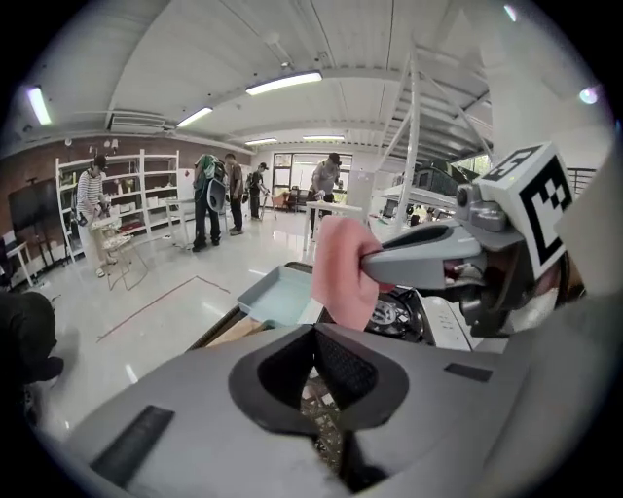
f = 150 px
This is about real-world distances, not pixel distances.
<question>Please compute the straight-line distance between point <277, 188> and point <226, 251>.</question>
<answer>389.7 centimeters</answer>
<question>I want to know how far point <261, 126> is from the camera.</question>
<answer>354.2 centimeters</answer>
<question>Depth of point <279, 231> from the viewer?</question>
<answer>326.3 centimeters</answer>
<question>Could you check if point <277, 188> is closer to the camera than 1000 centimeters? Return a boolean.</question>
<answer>true</answer>
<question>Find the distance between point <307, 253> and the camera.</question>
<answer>233.0 centimeters</answer>
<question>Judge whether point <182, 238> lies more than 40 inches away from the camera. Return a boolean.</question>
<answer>true</answer>
